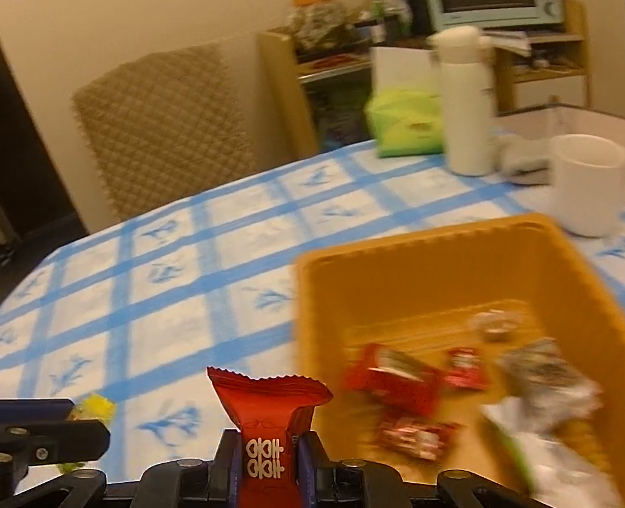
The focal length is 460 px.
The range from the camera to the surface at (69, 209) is 2.925 m.
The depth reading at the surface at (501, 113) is 0.767 m.
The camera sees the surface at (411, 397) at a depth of 0.293 m.
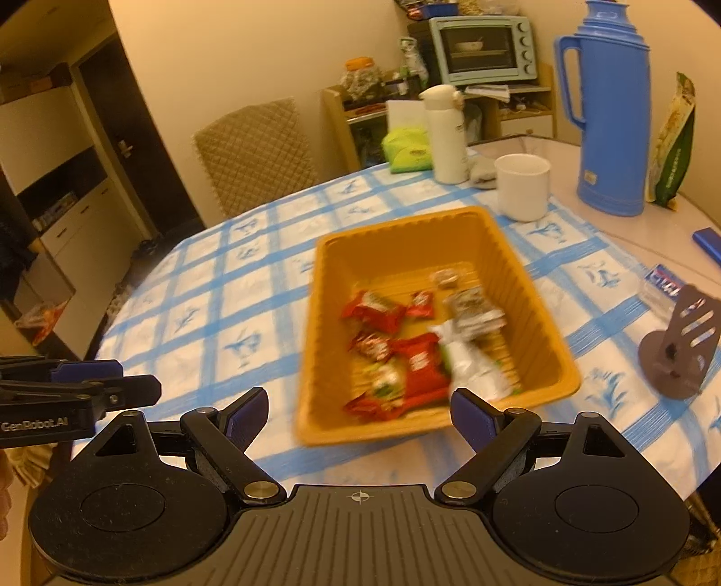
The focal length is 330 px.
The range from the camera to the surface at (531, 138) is 0.700 m.
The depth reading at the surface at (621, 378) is 0.247 m.
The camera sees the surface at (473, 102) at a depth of 1.101 m.
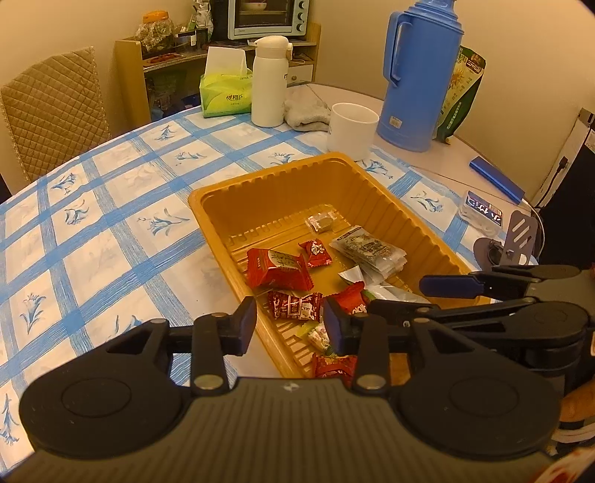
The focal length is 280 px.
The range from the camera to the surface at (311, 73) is 1.290 m.
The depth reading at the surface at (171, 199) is 0.372 m.
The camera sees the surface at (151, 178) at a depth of 0.402 m.
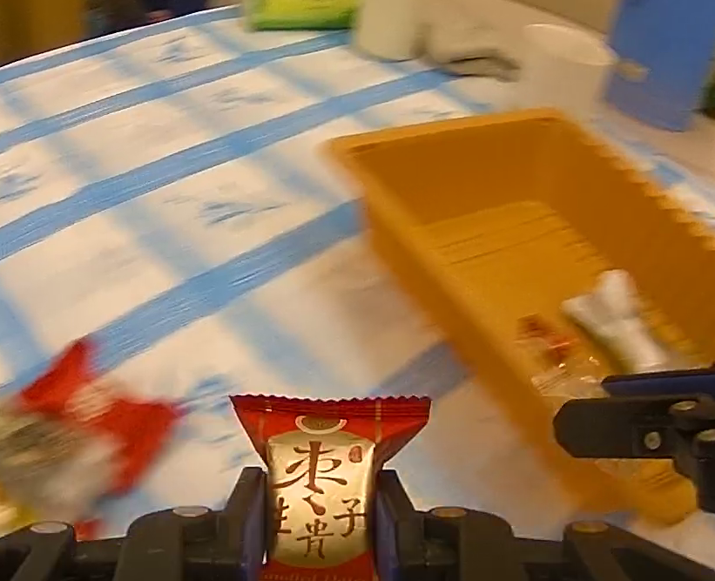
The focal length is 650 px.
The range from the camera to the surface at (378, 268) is 0.400 m.
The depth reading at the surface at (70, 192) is 0.410 m.
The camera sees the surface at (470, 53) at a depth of 0.629 m.
